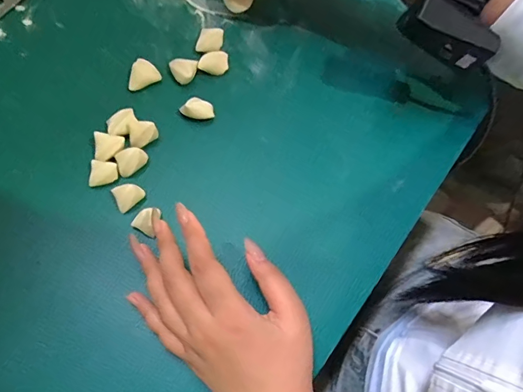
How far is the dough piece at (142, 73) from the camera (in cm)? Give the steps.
Edge pixels: (140, 58), (140, 90)
Real span ≈ 2.9 cm
Span in the image = 90 − 58 = 32 px
Focal length ≈ 410 px
Depth = focal length × real span / span in the image = 410 × 2.9 / 32 = 37.2 cm
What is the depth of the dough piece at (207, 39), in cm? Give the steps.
Edge pixels: (196, 42), (223, 42)
Real span ≈ 2.5 cm
Span in the image = 223 − 196 = 27 px
Depth = focal length × real span / span in the image = 410 × 2.5 / 27 = 38.0 cm
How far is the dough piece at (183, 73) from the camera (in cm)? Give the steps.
Edge pixels: (169, 69), (197, 69)
Real span ≈ 2.6 cm
Span in the image = 197 − 169 = 28 px
Depth = focal length × real span / span in the image = 410 × 2.6 / 28 = 38.1 cm
